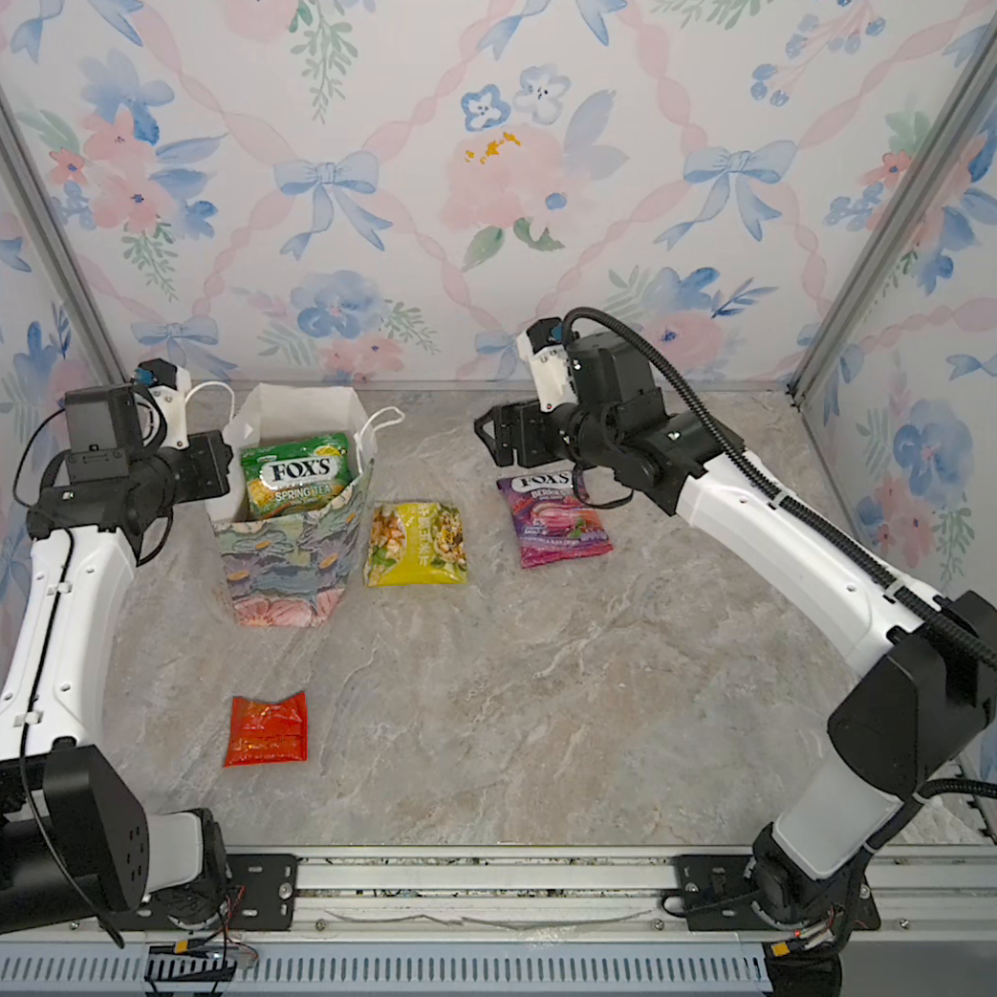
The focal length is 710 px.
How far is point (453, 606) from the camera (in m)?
0.970
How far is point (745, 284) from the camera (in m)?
1.118
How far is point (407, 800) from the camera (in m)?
0.817
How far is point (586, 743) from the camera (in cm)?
86.0
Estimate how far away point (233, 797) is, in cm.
81.7
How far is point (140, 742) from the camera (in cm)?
85.7
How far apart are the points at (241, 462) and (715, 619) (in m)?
0.658
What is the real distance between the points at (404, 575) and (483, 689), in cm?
18.1
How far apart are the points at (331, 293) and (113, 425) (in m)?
0.585
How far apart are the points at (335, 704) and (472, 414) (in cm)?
52.7
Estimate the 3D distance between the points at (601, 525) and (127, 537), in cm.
69.4
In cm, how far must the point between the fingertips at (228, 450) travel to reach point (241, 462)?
2.4
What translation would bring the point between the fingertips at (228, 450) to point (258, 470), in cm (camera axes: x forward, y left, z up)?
2.4, -2.9, -2.3
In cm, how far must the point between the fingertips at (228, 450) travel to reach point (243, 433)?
5.6
